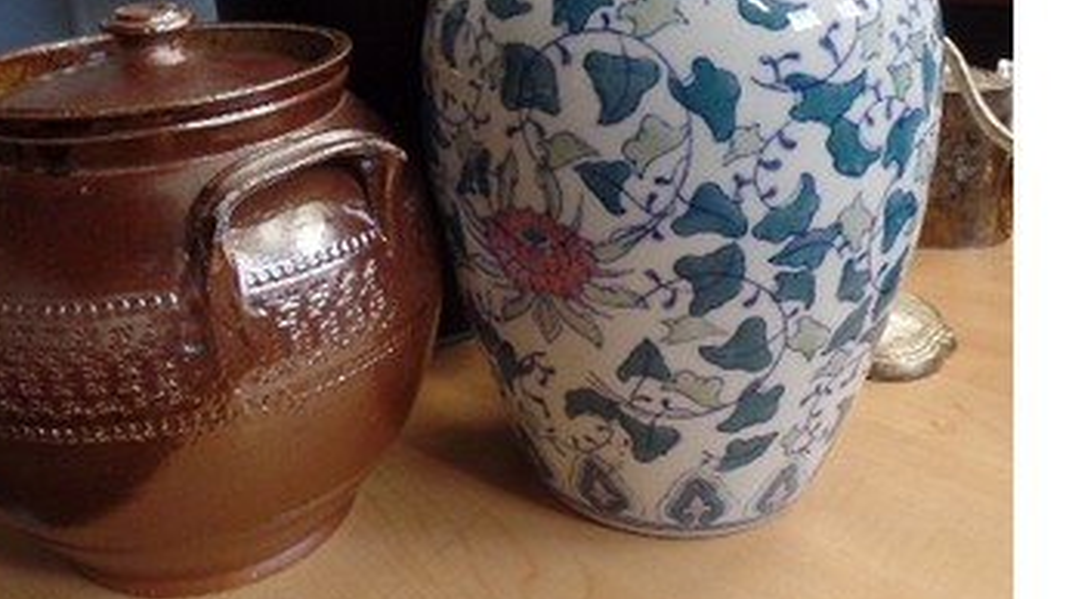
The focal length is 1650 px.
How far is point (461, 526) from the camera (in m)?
0.685
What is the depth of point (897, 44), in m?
0.609
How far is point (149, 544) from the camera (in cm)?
60.8
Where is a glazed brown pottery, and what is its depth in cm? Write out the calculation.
Position in the image: (165, 297)
Endpoints: (165, 594), (171, 7)
Size in the image = √((171 − 165)² + (594 − 7)²) = 587 px
Real size ≈ 20.9 cm
Depth = focal length × real size / size in the image = 1650 × 20.9 / 587 = 58.7 cm
